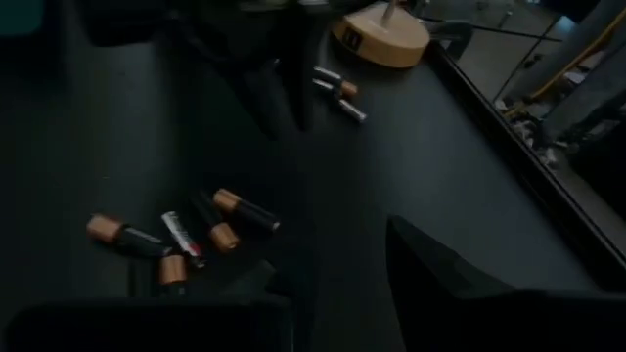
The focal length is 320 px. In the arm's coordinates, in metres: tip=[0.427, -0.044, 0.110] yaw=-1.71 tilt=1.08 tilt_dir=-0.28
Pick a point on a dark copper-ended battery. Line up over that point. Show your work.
Dark copper-ended battery: pixel (231, 203)
Going straight down, the gripper lands at: (287, 325)
Error right in the image ~ -0.047 m
Error up in the image ~ 0.078 m
Image right, in the arm's axes = (cos(yaw), sin(yaw)) = (cos(-1.71), sin(-1.71)) = (-0.139, -0.990)
Image up, in the arm's axes = (-sin(yaw), cos(yaw)) = (0.990, -0.139)
Move = error right * image right + error up * image up = -0.047 * (-0.139, -0.990) + 0.078 * (0.990, -0.139) = (0.084, 0.036) m
Target = tip + move = (0.427, -0.044) + (0.084, 0.036) = (0.511, -0.008) m
Distance to move = sqrt(0.084**2 + 0.036**2) = 0.091 m
Lined up to begin with (within 0.02 m)? 0.091 >= 0.02, so no
